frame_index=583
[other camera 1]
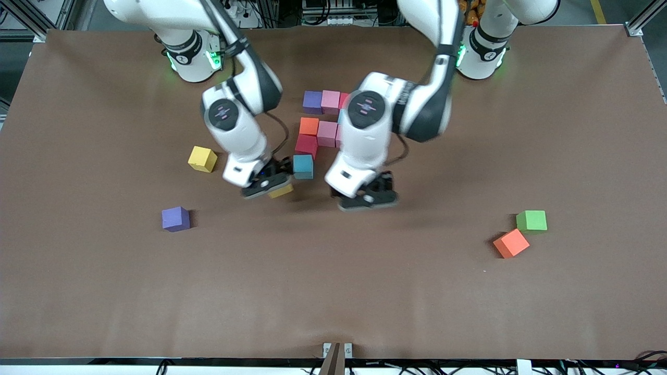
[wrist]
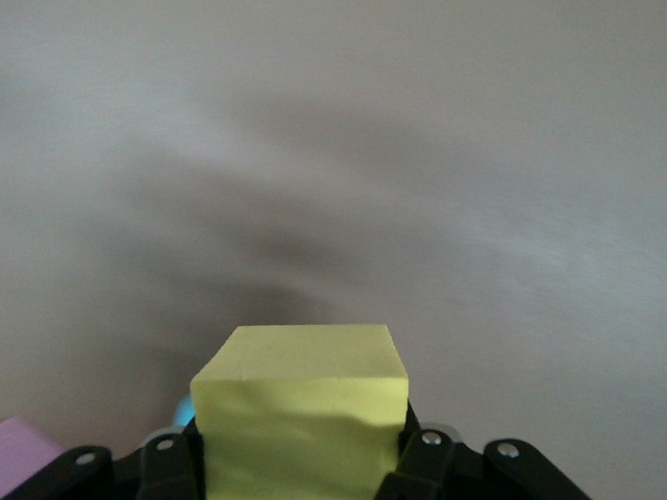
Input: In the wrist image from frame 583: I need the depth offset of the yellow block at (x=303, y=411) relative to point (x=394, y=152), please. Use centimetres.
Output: approximately -15.4cm
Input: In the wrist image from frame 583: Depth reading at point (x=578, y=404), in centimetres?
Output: approximately 25.8cm
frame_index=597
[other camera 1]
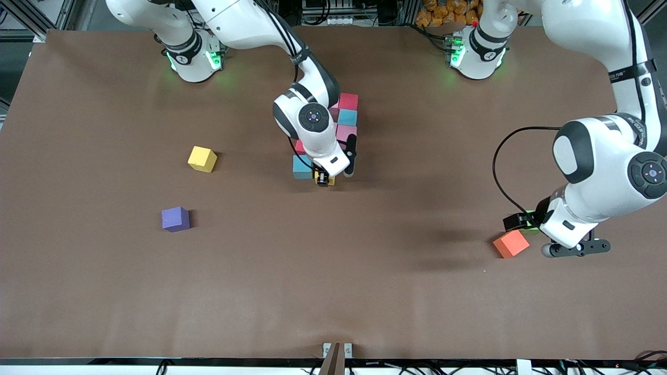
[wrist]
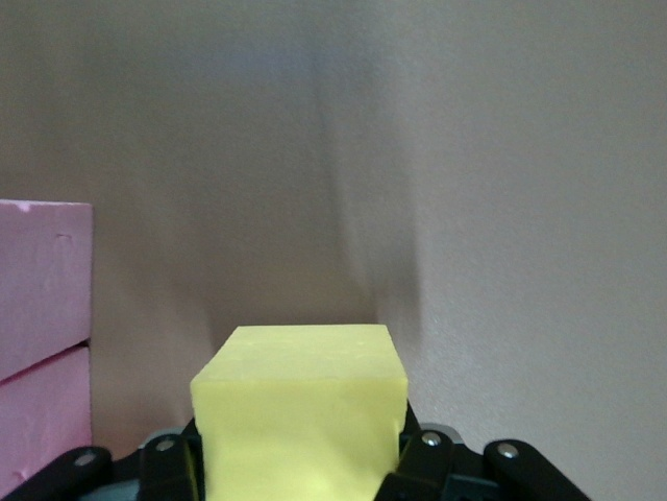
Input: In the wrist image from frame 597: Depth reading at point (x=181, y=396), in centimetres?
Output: approximately 19.2cm
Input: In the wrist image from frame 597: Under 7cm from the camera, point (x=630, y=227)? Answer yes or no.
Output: no
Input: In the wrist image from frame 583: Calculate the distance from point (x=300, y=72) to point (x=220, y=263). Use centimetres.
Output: approximately 14.4cm
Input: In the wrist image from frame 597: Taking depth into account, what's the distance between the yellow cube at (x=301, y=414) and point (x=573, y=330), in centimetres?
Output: approximately 13.8cm
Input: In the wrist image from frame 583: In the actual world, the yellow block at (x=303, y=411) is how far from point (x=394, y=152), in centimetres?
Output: approximately 19.7cm
